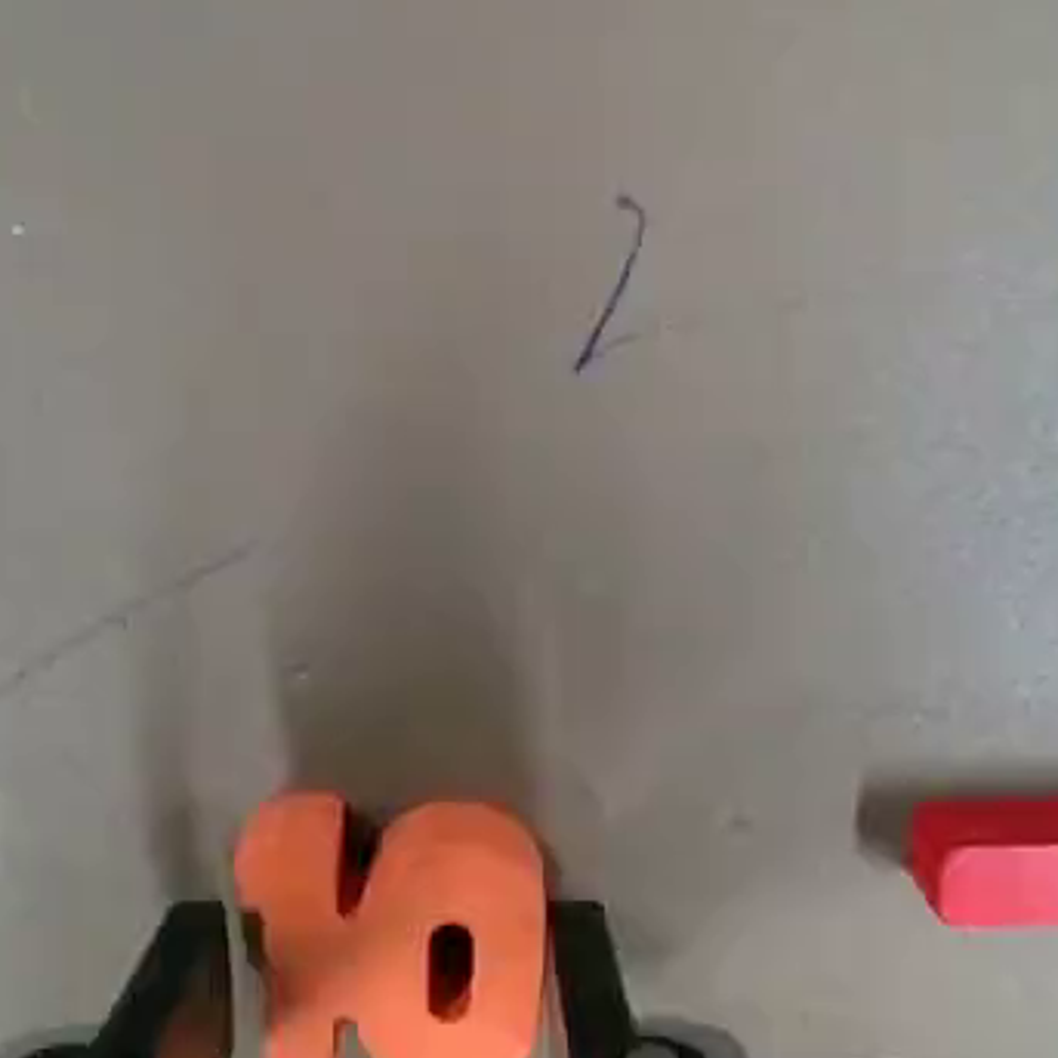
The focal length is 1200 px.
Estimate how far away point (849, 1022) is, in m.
0.168
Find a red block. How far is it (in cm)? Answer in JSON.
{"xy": [994, 862], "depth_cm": 15.0}
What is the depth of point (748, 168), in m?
0.138
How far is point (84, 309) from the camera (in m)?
0.142
